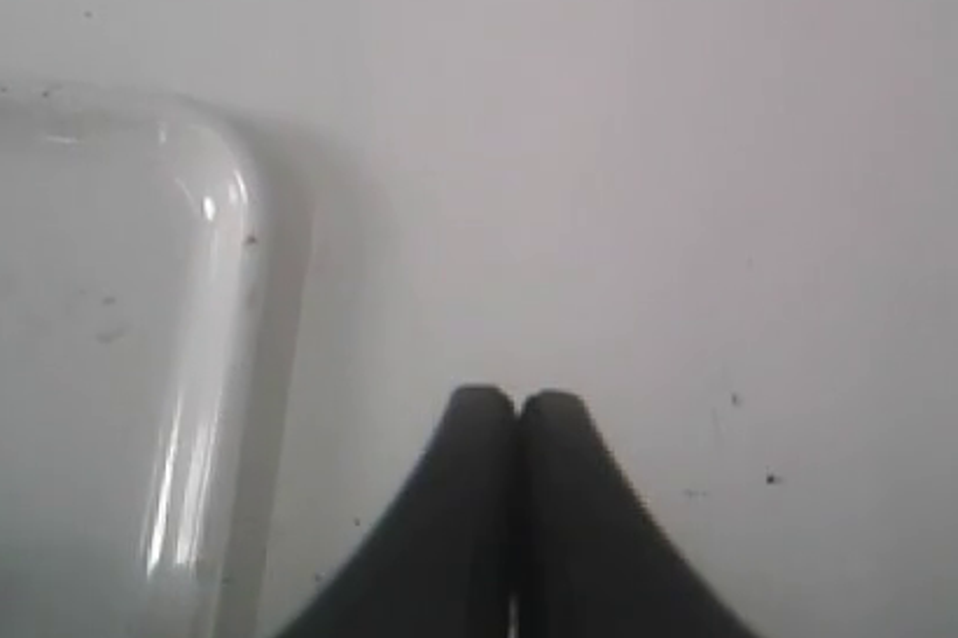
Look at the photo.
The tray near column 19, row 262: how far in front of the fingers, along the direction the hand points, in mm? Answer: 138 millimetres
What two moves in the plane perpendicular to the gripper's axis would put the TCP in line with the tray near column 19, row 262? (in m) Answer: 0.110 metres left; 0.038 metres down
